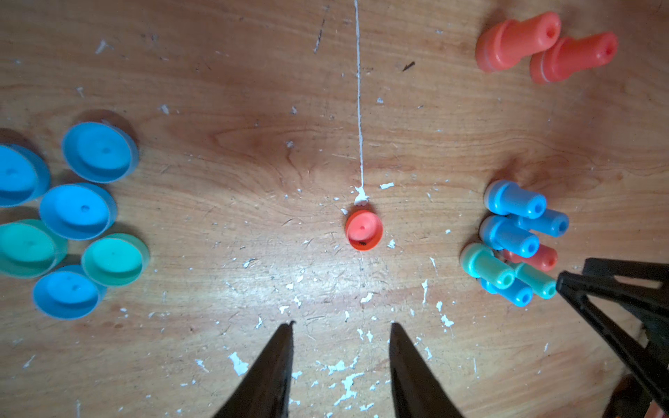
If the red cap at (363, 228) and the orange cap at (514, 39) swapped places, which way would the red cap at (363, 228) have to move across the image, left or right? right
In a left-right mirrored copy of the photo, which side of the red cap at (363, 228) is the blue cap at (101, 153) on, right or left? right
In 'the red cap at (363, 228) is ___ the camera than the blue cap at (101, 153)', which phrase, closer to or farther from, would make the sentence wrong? closer to
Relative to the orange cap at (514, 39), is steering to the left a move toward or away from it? away from
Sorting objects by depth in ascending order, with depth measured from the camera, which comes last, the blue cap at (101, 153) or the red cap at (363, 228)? the red cap
